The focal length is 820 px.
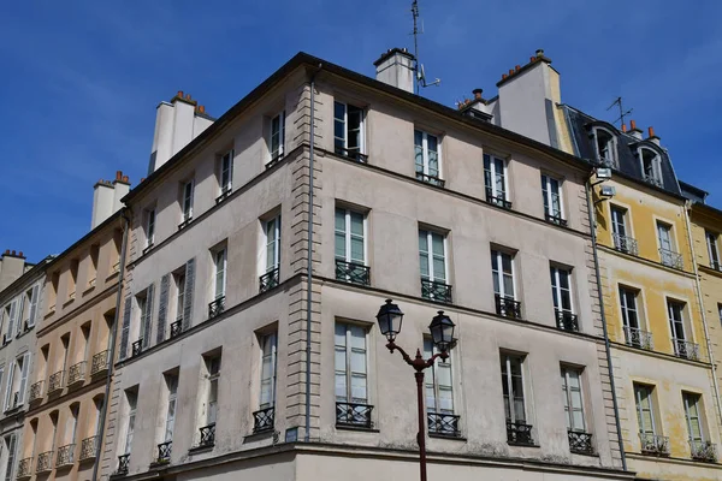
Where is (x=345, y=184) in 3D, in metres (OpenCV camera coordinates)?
(-0.28, -1.06, 15.45)

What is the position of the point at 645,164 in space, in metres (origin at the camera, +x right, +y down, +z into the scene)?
(8.09, -2.17, 23.27)

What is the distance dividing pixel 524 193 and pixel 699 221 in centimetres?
765

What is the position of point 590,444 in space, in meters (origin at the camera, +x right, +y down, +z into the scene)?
(4.83, 4.30, 17.25)

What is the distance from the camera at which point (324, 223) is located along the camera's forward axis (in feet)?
48.5

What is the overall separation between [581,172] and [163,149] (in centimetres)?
1099

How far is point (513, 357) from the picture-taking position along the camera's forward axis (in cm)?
1680

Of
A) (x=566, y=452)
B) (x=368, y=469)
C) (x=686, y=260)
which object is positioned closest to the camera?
(x=368, y=469)

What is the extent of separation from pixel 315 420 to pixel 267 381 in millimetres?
1593

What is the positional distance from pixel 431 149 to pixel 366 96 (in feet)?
6.57

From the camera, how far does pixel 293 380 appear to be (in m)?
13.6

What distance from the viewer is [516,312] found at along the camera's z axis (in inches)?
674

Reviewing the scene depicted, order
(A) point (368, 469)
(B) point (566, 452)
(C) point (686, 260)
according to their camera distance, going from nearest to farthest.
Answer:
(A) point (368, 469) → (B) point (566, 452) → (C) point (686, 260)

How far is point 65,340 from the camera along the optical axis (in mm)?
24859

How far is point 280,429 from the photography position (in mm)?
13555

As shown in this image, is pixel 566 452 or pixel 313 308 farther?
pixel 566 452

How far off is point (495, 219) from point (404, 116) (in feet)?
9.76

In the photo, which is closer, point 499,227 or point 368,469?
point 368,469

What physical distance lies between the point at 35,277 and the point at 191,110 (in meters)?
9.27

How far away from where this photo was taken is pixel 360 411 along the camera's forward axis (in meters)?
14.0

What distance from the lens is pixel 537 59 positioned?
22141mm

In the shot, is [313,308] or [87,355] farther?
[87,355]

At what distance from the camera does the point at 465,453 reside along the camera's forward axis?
14945 mm
